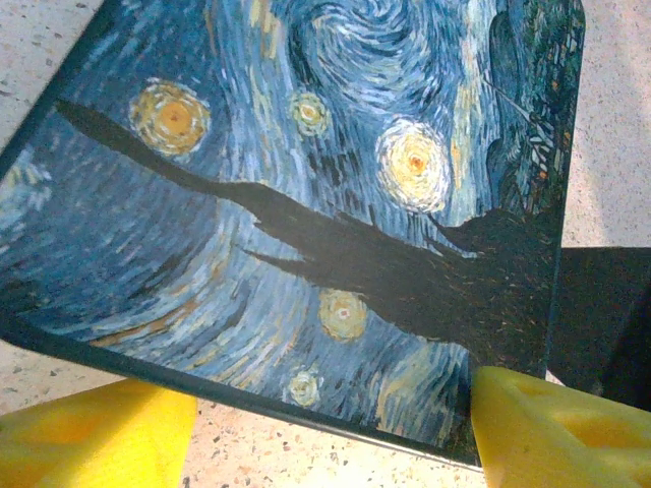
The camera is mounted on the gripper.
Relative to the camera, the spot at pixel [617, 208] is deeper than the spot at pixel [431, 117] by 201 mm.
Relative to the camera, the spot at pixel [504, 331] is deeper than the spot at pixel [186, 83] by 30 mm.
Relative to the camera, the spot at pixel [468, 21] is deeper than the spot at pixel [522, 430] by 41 mm.
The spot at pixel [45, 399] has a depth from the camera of 112 mm.
